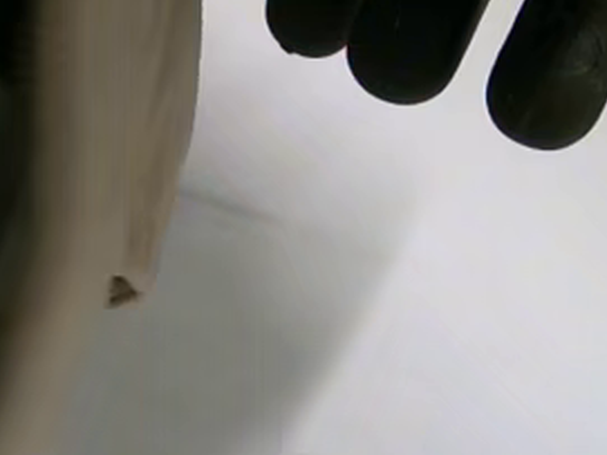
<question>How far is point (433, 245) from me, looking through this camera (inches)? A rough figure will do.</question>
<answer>11 inches</answer>
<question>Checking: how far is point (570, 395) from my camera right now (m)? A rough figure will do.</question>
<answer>0.26 metres</answer>
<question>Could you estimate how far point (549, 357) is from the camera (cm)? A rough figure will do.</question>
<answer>27 centimetres</answer>
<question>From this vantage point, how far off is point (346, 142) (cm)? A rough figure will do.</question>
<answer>28 centimetres</answer>
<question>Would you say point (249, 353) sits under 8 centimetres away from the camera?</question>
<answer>No</answer>
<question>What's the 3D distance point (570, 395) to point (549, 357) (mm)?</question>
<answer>12 millimetres</answer>
